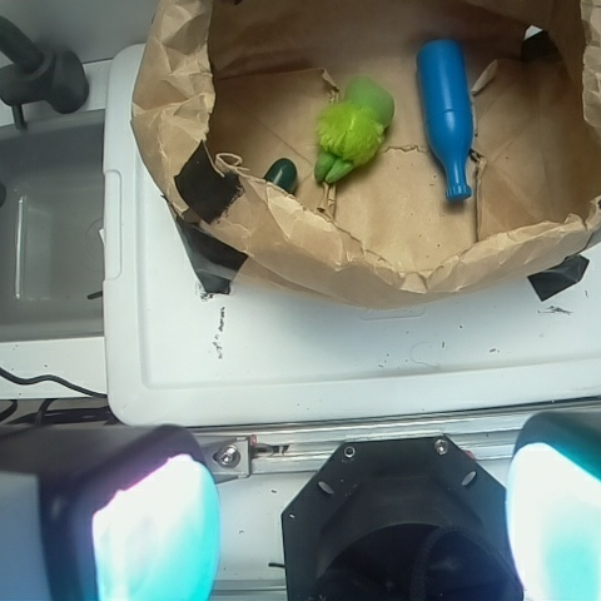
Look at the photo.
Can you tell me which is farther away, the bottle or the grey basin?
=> grey basin
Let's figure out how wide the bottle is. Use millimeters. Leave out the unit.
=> 33
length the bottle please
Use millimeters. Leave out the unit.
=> 113
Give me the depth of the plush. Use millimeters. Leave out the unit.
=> 268
